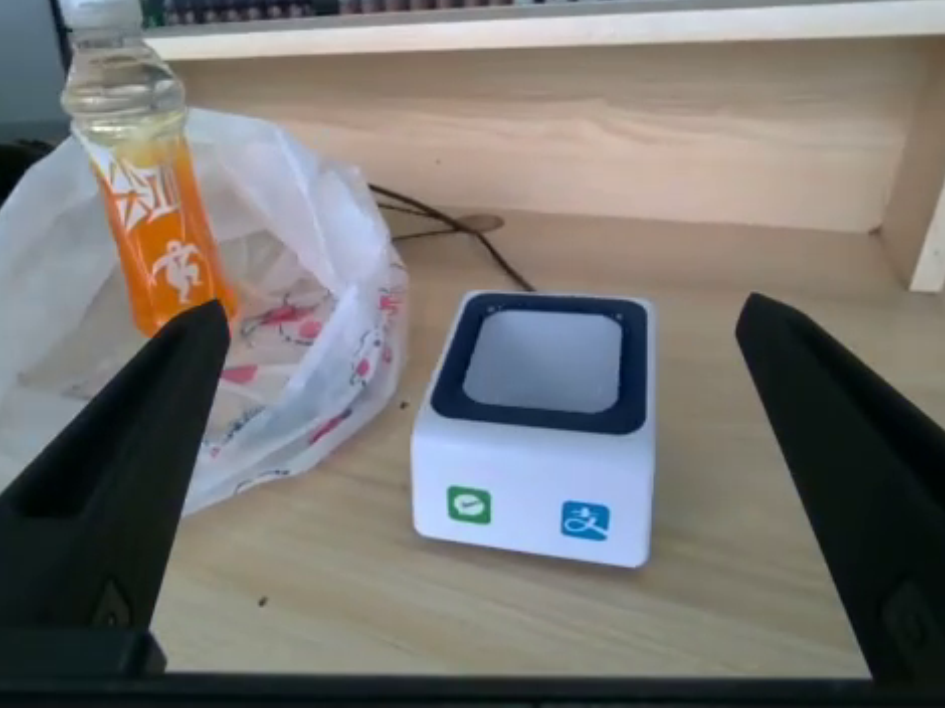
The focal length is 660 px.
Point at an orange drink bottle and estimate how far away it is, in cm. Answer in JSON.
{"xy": [153, 175], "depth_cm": 39.2}
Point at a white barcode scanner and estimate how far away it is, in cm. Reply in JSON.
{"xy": [533, 427], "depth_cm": 27.0}
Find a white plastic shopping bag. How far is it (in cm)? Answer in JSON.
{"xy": [21, 405], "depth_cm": 39.1}
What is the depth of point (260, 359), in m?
0.443
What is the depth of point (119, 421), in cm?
9.2
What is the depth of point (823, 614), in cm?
25.5
